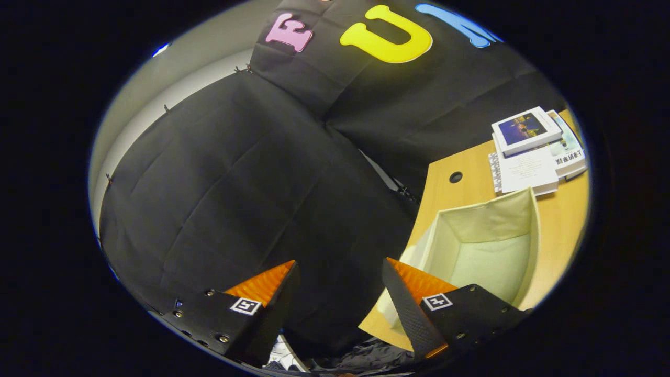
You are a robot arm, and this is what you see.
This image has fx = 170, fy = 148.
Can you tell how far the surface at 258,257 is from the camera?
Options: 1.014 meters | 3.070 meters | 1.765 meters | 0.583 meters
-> 0.583 meters
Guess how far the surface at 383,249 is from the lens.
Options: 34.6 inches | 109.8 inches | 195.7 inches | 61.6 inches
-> 34.6 inches
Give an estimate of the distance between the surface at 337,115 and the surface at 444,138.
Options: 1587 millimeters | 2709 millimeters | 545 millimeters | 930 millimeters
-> 545 millimeters
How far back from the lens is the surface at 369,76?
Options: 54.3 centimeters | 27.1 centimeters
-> 54.3 centimeters
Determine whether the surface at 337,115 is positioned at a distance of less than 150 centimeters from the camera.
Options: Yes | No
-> Yes
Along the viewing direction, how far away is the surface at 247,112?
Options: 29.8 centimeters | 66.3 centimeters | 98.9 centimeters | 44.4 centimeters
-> 66.3 centimeters
